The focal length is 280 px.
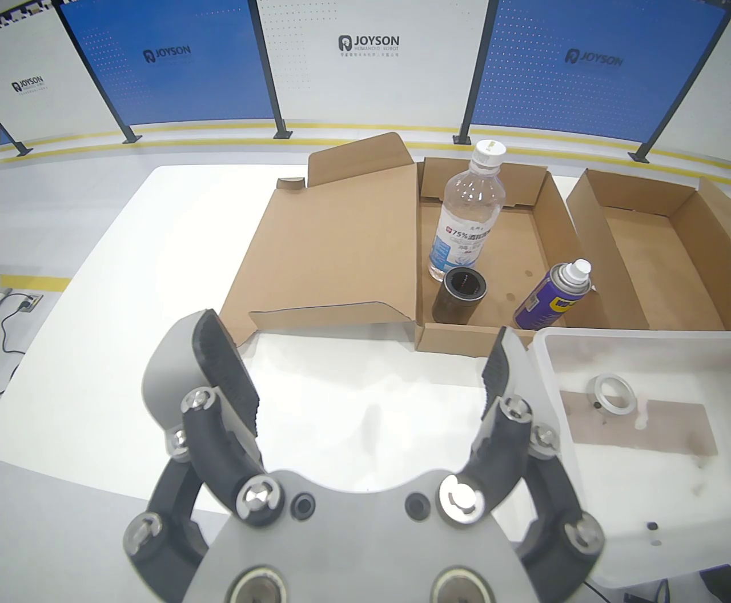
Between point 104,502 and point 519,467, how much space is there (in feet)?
1.342

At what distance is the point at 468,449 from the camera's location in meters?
0.291

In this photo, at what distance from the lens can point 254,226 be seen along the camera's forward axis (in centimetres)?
47.9

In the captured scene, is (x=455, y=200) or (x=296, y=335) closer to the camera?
(x=455, y=200)

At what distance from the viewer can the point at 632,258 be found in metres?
0.417

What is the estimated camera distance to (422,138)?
2.140 metres

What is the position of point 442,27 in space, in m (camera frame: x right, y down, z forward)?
(0.523, -1.798, 1.598)

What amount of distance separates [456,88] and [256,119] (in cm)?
160.1

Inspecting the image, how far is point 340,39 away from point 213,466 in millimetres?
2487

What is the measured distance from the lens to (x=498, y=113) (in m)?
1.980

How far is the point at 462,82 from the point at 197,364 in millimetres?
2523

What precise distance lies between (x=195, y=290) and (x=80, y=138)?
12.268 feet

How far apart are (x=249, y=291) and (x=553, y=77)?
8.344 ft

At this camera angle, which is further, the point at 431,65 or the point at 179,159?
the point at 179,159

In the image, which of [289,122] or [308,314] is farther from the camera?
[289,122]

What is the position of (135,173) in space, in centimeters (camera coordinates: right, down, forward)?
(-181.7, -112.8, 209.6)

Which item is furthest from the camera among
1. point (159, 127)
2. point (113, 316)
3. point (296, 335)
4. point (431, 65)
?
point (159, 127)

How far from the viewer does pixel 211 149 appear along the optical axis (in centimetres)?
223.4

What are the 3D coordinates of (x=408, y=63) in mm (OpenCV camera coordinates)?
(335, -1712, 1792)

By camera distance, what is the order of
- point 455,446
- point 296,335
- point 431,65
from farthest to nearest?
point 431,65 → point 296,335 → point 455,446

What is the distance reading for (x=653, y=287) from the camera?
387 mm

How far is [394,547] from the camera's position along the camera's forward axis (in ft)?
0.173

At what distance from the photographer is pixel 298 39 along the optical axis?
68.28 inches
